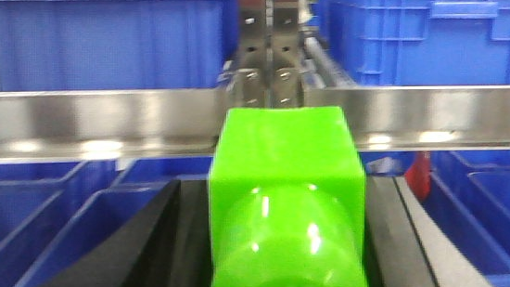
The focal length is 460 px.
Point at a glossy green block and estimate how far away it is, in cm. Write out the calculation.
Position in the image: (287, 177)
Endpoints: (211, 215), (364, 214)
Size in pixels = √((364 - 211)² + (215 - 214)²) = 153 px
Physical size ≈ 3.0 cm
Distance = focal length · physical size / size in pixels = 460 · 3.0 / 153 = 9.0 cm
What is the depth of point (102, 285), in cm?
7.1
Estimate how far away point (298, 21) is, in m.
0.704
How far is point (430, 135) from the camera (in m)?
0.687
